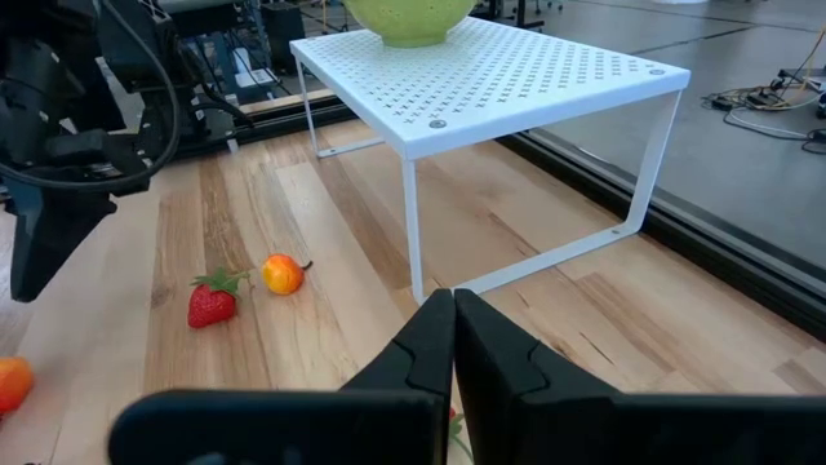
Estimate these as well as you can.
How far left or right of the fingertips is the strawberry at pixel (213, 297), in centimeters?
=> 15.8 to the left
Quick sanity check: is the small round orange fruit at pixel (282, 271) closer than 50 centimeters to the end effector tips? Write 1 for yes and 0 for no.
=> 1
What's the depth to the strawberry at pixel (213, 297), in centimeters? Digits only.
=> 30.3
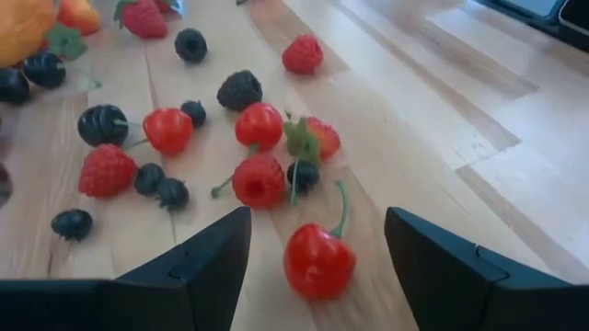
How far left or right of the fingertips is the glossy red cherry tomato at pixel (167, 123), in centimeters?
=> 7.8 to the left
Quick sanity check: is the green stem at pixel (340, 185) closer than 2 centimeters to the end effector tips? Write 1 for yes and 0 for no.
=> 0
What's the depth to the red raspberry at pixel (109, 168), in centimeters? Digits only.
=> 14.1
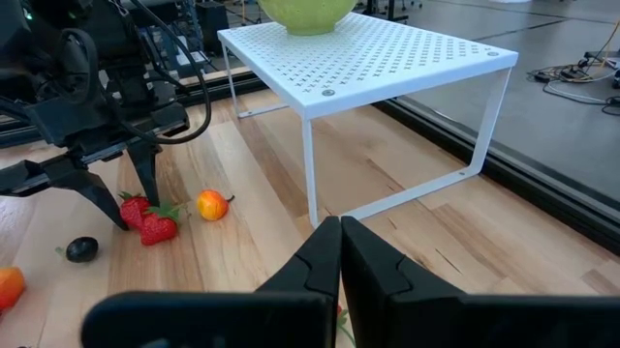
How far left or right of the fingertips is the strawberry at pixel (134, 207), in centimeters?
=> 19.3 to the left
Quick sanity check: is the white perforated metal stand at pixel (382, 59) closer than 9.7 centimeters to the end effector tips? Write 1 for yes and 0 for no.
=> 0
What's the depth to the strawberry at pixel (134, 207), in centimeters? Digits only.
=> 31.9
